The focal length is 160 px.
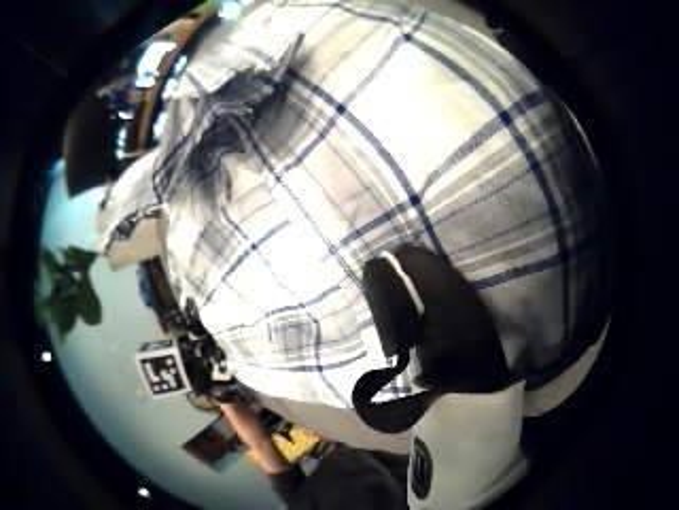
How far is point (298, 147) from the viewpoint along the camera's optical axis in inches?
4.22

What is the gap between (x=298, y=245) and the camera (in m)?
0.152

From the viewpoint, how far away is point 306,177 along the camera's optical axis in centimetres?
11.6

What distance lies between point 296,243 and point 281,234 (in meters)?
0.018

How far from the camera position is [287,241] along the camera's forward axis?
0.509ft

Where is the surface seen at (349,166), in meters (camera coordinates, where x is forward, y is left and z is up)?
(0.100, -0.014, 0.067)

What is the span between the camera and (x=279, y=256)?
16.7 centimetres

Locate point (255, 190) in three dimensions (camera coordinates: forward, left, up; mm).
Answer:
(145, 72, 75)

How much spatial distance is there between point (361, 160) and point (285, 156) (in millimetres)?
64

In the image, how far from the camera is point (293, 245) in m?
0.154

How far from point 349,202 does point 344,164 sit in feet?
0.088

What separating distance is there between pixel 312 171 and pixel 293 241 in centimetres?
6.6

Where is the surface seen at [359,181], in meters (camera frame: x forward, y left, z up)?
(0.102, -0.021, 0.057)

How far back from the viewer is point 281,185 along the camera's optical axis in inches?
5.10

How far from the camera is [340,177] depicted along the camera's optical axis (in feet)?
0.347

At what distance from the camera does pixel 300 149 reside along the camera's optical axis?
10.7 cm
